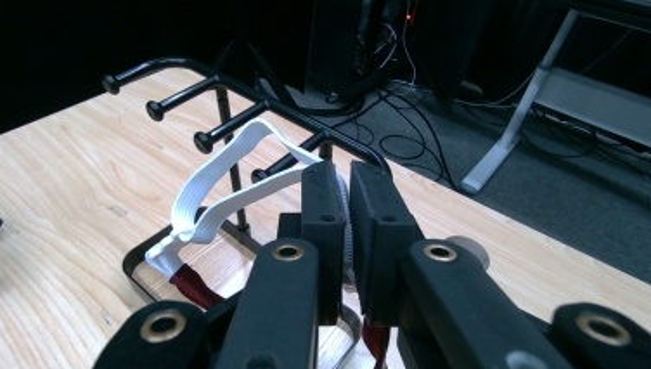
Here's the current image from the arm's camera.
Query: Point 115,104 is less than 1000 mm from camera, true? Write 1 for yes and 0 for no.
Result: 1
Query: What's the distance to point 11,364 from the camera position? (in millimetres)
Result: 281 mm
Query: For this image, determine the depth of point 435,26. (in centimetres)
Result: 167.8 cm
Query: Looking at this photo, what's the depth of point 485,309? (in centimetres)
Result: 5.7 cm
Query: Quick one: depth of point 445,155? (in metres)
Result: 1.554 m
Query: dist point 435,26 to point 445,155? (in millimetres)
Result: 593 mm
